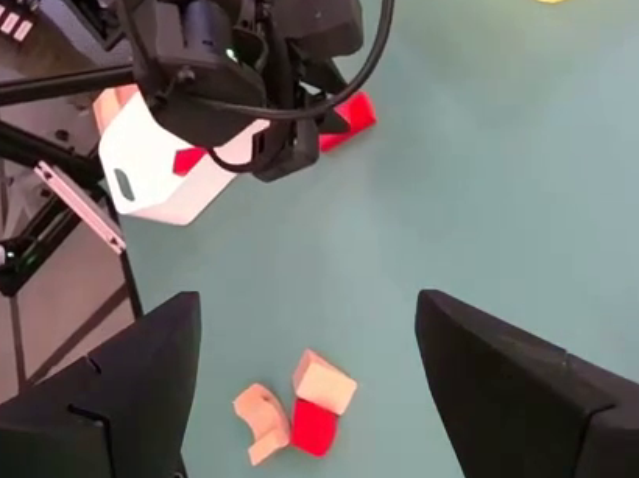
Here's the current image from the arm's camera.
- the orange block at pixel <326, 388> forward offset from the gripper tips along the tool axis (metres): 0.241
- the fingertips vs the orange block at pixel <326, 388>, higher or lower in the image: higher
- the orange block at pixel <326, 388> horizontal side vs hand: right
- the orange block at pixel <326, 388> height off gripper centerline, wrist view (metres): 0.206 down
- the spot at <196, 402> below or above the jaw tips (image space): below
